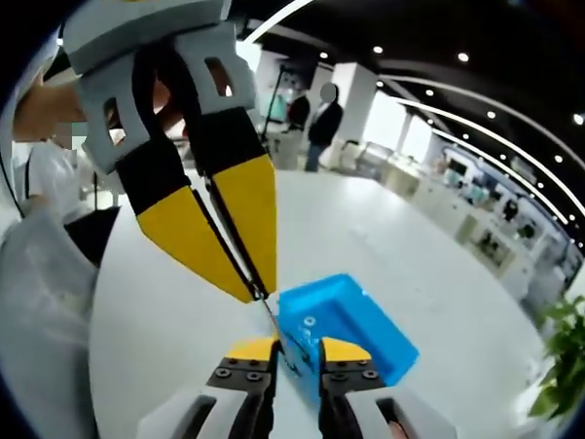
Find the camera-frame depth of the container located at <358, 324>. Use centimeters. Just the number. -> 27.0
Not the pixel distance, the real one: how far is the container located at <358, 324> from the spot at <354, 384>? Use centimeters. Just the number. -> 24.8
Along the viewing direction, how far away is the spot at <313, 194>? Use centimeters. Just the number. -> 70.1
